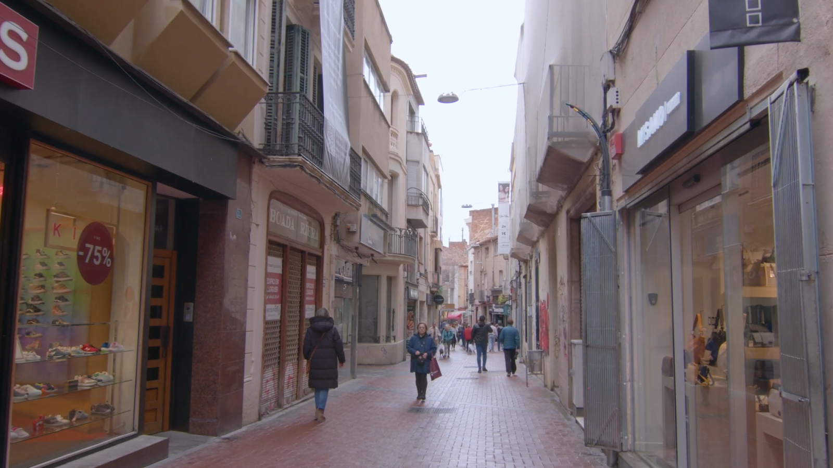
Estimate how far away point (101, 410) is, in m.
6.977
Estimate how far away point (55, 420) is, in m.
6.230
